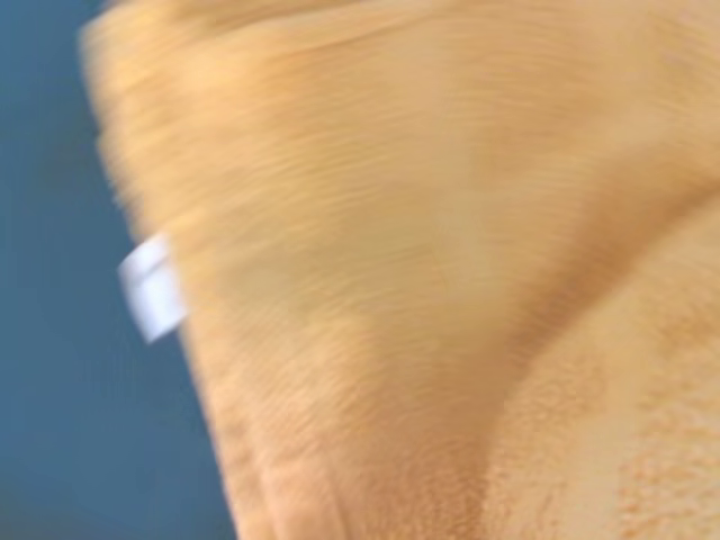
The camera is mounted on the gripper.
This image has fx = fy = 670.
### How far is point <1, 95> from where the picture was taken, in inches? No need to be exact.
7 inches, roughly.

